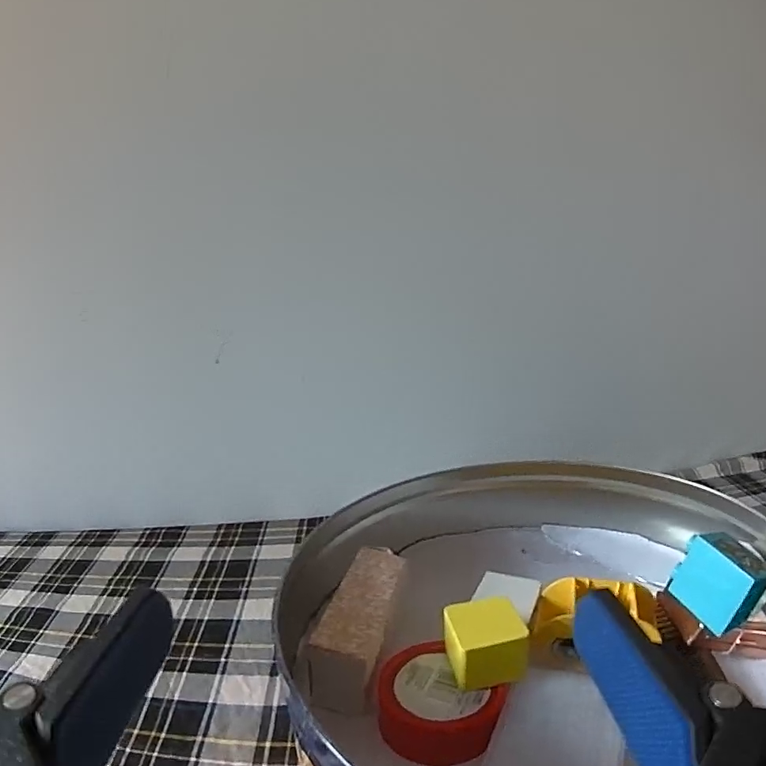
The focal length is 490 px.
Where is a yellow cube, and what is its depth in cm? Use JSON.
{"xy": [484, 633], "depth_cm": 17.2}
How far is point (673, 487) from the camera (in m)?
0.262
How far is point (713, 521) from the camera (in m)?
0.239
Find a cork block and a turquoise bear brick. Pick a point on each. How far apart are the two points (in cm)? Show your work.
Cork block: pixel (347, 637), depth ≈ 18.8 cm
Turquoise bear brick: pixel (722, 579), depth ≈ 16.3 cm
Offset in the image plane ≈ 16.1 cm
Depth offset = 18.8 - 16.3 = 2.5 cm
Total distance = √(offset in the image plane² + depth offset²) = √(16.1² + 2.5²) = 16.3 cm
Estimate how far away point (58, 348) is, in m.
0.346
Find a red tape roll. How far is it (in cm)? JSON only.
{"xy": [431, 722], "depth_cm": 16.1}
